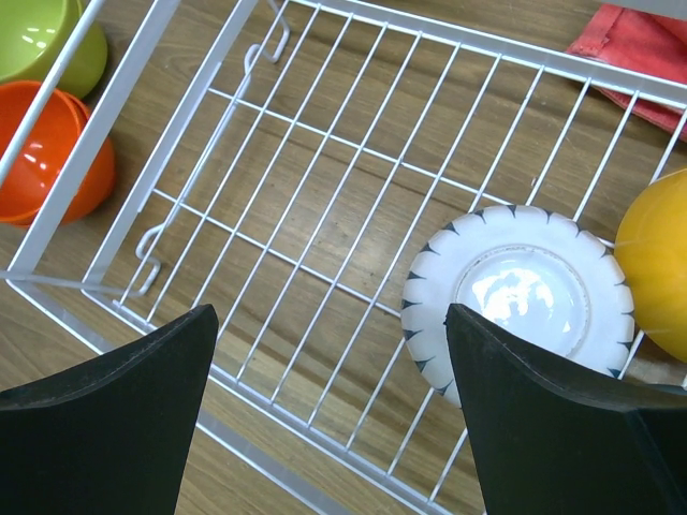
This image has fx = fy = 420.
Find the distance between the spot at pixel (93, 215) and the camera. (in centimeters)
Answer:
37.4
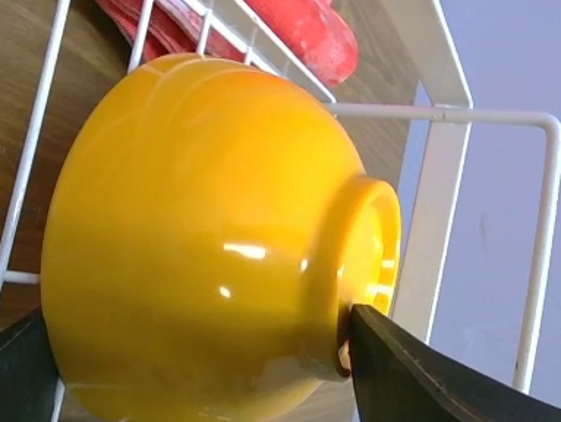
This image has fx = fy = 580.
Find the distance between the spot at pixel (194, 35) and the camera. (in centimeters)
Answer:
19.4
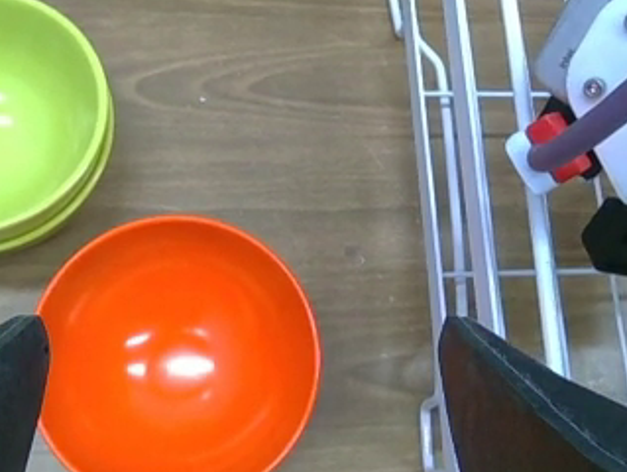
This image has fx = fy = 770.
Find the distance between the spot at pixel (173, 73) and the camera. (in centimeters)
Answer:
38.6
